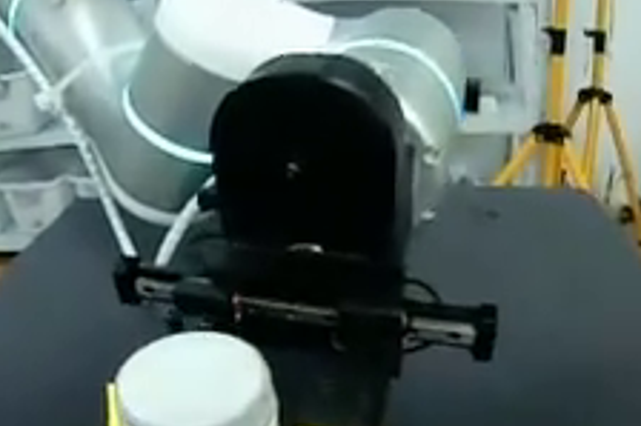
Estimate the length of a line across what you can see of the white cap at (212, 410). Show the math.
True size: about 3.8 cm
Edge pixels: (118, 410), (276, 410)
Size in the image = 276 - 118 = 158 px
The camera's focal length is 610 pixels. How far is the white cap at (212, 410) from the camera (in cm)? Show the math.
Depth = focal length * true size / size in the image = 610 * 3.8 / 158 = 14.7 cm
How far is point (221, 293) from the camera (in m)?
0.218
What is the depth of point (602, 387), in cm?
41.1
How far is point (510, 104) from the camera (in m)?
1.920
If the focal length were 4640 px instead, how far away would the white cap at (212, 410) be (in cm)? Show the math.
Depth = focal length * true size / size in the image = 4640 * 3.8 / 158 = 111.6 cm
